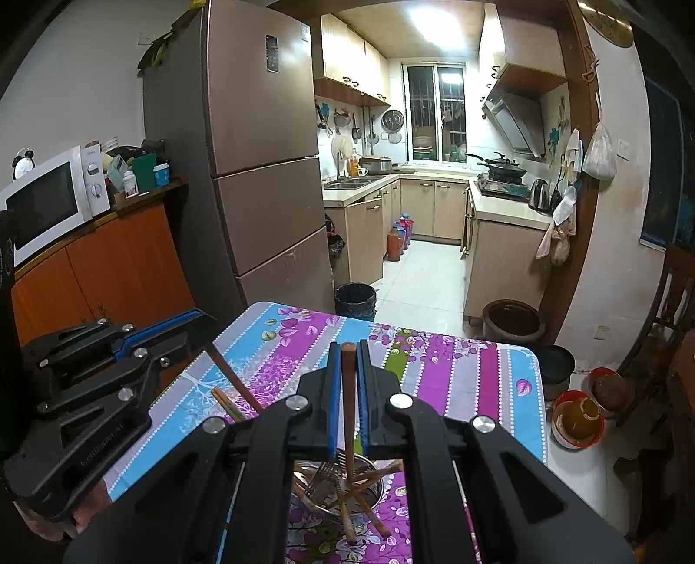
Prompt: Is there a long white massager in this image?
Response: no

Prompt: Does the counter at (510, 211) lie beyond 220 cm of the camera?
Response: no

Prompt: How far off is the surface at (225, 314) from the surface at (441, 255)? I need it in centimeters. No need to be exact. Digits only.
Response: 224

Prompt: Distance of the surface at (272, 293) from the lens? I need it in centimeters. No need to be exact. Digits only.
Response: 102

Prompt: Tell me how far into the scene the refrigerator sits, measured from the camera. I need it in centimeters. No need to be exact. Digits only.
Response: 83

